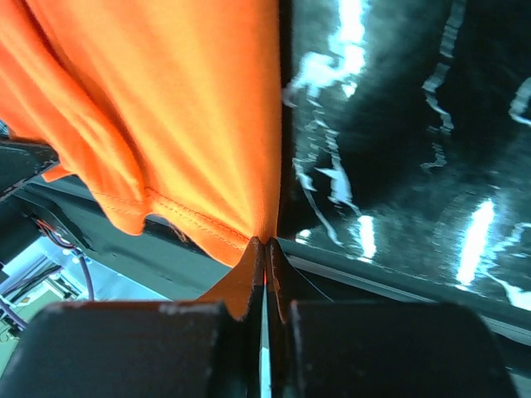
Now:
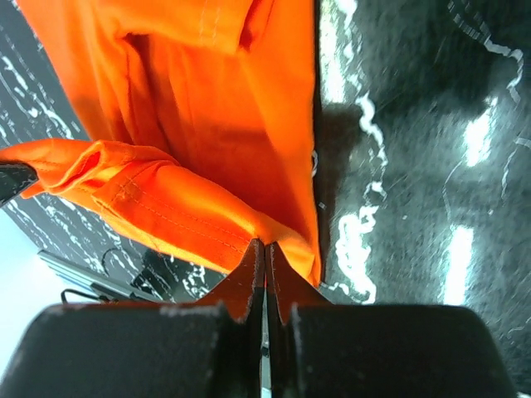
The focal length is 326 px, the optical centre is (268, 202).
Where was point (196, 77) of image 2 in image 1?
out of view
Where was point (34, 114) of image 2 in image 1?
out of view
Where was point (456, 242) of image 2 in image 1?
out of view
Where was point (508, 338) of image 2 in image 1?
out of view
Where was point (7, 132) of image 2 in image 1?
out of view
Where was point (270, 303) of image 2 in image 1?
on the gripper
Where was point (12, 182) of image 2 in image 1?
moved
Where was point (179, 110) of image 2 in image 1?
out of view
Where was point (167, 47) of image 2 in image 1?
out of view
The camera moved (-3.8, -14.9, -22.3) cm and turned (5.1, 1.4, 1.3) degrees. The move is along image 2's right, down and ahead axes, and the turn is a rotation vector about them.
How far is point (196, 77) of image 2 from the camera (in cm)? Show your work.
Same point in image 1: out of view, so can't triangulate
Estimated depth: about 17.6 cm
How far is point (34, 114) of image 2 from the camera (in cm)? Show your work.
Same point in image 1: out of view, so can't triangulate
Estimated depth: about 31.4 cm
